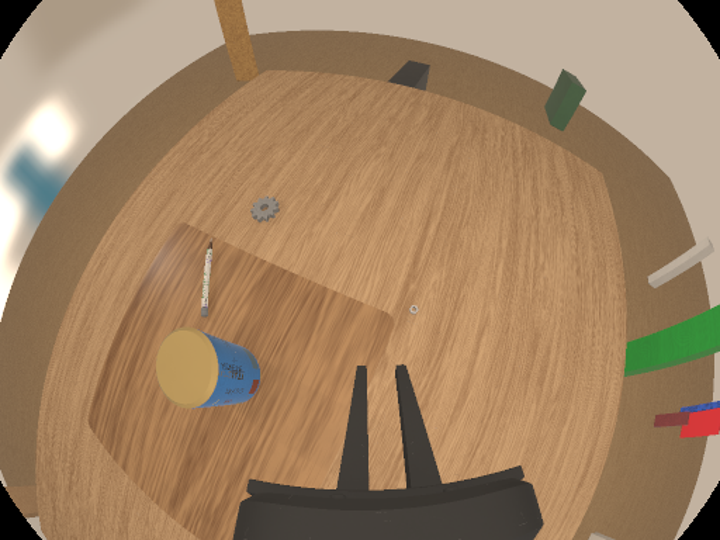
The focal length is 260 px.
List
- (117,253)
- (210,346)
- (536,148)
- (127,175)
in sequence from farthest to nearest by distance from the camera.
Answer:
1. (127,175)
2. (536,148)
3. (117,253)
4. (210,346)

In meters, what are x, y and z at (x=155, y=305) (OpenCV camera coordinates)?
(-0.314, 0.055, 0.310)

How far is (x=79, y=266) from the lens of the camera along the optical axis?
4.126ft

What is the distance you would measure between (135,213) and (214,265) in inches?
11.07

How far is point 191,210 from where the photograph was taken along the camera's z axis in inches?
15.06

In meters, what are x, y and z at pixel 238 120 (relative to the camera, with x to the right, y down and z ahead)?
(-0.286, -0.352, 0.493)

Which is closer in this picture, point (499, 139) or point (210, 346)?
point (210, 346)

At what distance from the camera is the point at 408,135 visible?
0.45 meters

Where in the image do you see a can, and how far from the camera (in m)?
(206, 370), 0.177 m

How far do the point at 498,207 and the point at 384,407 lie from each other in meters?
0.35

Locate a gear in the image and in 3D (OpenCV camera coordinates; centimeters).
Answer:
(267, 213), at (-13.7, -8.5, 36.4)

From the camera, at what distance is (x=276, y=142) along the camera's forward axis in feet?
1.47

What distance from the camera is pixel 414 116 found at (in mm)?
486

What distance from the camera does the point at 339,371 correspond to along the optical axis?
11.12 inches

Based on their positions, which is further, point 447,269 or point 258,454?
point 447,269

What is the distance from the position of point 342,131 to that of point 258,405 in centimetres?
48.1

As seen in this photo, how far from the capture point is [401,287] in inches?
12.83

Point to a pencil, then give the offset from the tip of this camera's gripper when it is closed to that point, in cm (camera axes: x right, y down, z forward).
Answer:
[207, 281], offset (-22.4, -3.4, 19.2)

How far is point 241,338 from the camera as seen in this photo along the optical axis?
0.30m

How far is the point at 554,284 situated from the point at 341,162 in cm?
40.6
